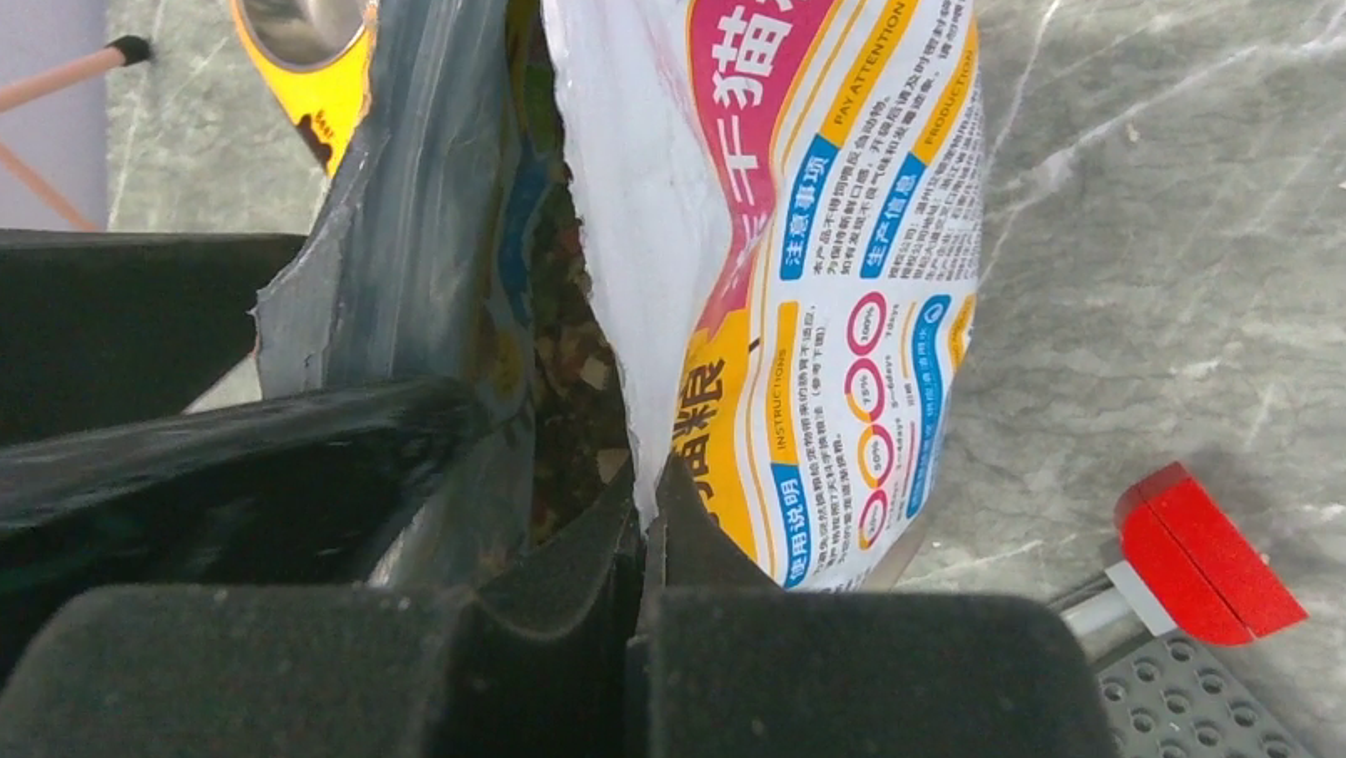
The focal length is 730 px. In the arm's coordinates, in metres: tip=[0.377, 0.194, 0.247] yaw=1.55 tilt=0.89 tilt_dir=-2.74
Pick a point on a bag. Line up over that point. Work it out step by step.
Bag: at (771, 96)
Spot straight below the gripper: (706, 448)
Error right in the image ≈ 0.017 m
Error up in the image ≈ 0.077 m
Image right, in the arm's axes = (cos(yaw), sin(yaw)) = (cos(1.55), sin(1.55)) = (0.021, 1.000)
Image up, in the arm's axes = (-sin(yaw), cos(yaw)) = (-1.000, 0.021)
Move = error right · image right + error up · image up = 0.017 · (0.021, 1.000) + 0.077 · (-1.000, 0.021) = (-0.077, 0.019) m
Target = tip + move = (0.377, 0.194) + (-0.077, 0.019) = (0.300, 0.213) m
Length of the move = √((-0.077)² + 0.019²) = 0.079 m
Already lined up (within 0.02 m)? 0.079 ≥ 0.02, so no
